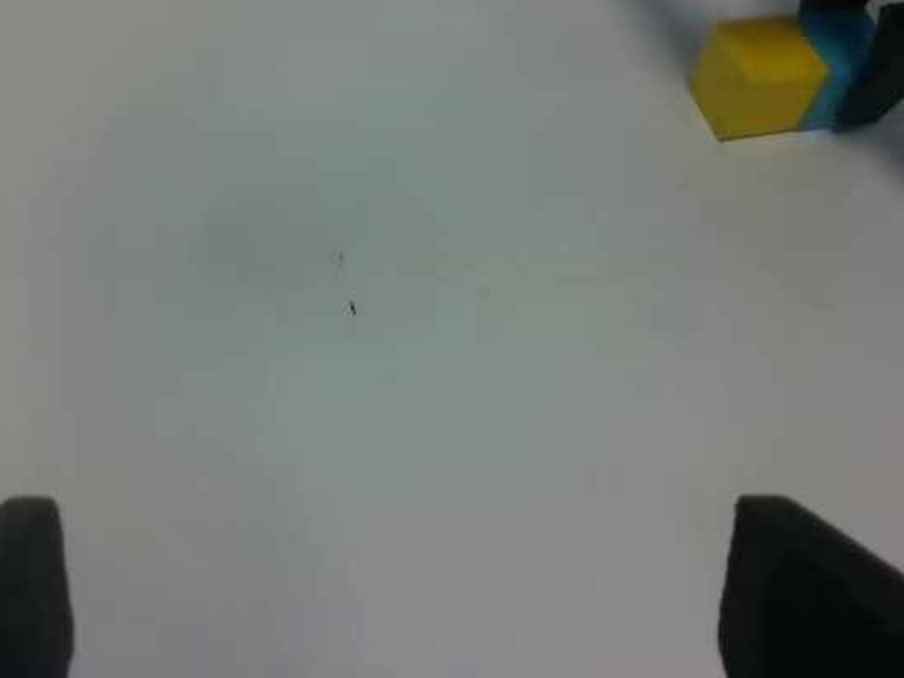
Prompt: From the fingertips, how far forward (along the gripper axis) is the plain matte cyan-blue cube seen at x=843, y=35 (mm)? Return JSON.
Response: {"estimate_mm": 361}

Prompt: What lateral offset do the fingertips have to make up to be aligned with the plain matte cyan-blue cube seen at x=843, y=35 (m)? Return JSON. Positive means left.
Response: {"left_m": -0.206}

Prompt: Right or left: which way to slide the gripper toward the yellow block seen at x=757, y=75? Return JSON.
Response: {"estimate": "right"}

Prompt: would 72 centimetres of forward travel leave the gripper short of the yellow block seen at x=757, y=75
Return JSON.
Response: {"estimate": false}

